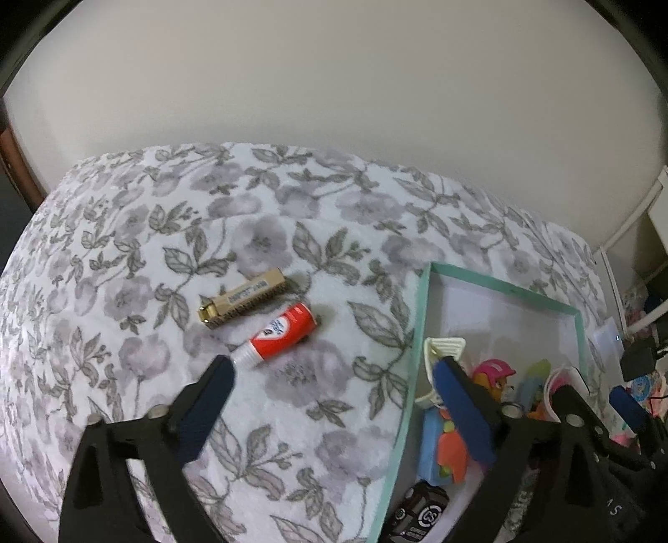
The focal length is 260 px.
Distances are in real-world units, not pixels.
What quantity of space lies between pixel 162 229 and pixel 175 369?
6.80 inches

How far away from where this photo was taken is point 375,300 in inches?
9.08

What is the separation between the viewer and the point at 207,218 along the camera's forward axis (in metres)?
0.266

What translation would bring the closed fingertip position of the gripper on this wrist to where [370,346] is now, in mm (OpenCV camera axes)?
(32, 15, 80)

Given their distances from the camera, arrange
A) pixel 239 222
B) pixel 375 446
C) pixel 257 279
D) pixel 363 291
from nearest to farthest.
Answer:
pixel 375 446 → pixel 257 279 → pixel 363 291 → pixel 239 222

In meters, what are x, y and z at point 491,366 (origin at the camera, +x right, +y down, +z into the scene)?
(0.128, 0.063, 0.172)

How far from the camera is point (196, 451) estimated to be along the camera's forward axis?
0.217ft

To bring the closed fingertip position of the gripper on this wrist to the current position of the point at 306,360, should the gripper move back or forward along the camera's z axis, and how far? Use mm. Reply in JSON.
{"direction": "forward", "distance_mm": 71}

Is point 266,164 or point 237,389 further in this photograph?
point 266,164

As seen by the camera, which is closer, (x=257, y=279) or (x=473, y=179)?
(x=257, y=279)

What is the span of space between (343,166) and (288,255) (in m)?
0.162

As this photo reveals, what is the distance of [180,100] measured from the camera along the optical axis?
0.297 metres

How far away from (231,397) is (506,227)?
15.12 inches

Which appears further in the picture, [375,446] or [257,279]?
[257,279]

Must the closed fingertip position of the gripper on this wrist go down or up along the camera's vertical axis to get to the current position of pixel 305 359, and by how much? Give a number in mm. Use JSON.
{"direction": "down", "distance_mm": 24}

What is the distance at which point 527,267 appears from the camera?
0.264 meters

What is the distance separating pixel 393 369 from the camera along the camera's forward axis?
0.202m

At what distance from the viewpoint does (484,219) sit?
0.295 metres

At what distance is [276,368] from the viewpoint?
0.197m

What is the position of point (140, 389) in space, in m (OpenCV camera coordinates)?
(-0.176, 0.093, 0.171)

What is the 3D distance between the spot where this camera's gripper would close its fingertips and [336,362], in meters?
0.076

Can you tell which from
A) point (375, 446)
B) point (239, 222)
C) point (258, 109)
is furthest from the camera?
point (258, 109)

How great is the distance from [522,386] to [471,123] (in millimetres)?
331

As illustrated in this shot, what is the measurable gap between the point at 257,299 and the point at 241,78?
1.094ft

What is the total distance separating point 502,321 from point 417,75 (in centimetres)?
31.4

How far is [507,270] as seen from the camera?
258 mm

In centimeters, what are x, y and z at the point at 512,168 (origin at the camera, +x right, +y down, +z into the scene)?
(27.5, -18.3, 29.3)
